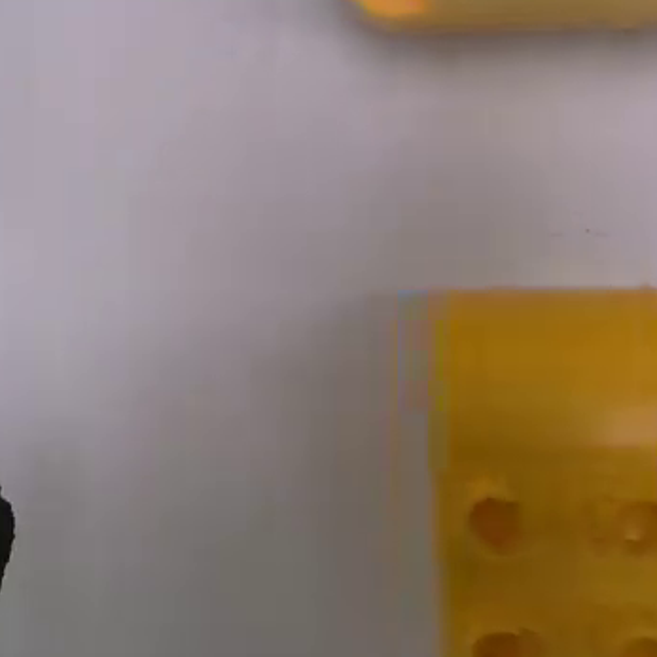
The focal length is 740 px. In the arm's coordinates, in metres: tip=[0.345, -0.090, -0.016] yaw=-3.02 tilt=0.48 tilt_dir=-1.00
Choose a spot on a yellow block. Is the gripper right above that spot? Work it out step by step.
Yellow block: at (567, 442)
Going straight down, the gripper lands at: (382, 460)
Error right in the image ≈ 0.025 m
Error up in the image ≈ 0.010 m
Image right, in the arm's axes = (cos(yaw), sin(yaw)) = (cos(-3.02), sin(-3.02)) = (-0.993, -0.121)
Image up, in the arm's axes = (-sin(yaw), cos(yaw)) = (0.121, -0.993)
Move = error right × image right + error up × image up = 0.025 × (-0.993, -0.121) + 0.010 × (0.121, -0.993) = (-0.024, -0.013) m
Goal = tip + move = (0.345, -0.090) + (-0.024, -0.013) = (0.321, -0.103) m
Length of the move = √((-0.024)² + (-0.013)²) = 0.027 m
Lined up (within 0.02 m)? 0.027 ≥ 0.02, so no
